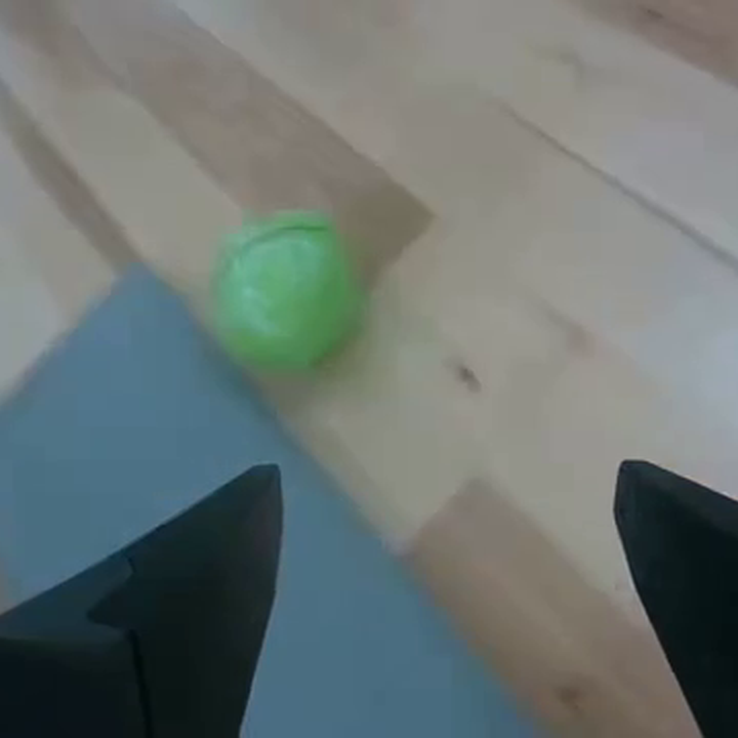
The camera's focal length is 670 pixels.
1. If the gripper must avoid moving toward the light green toy, should it shift left or right in the camera image?
right
2. If the camera were rotated 180 degrees about its viewing axis, would the light green toy appear to the left of the gripper?
no
